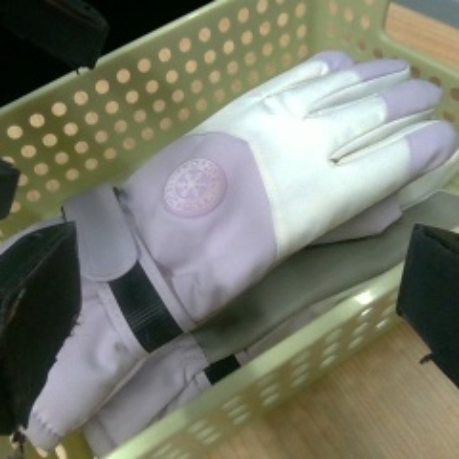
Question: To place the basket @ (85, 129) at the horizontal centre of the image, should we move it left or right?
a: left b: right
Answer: b

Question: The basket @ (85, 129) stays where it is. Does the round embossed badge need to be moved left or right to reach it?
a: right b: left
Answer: b

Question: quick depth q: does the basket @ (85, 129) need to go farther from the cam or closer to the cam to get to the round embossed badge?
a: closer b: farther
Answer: a

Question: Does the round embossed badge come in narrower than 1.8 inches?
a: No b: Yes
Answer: b

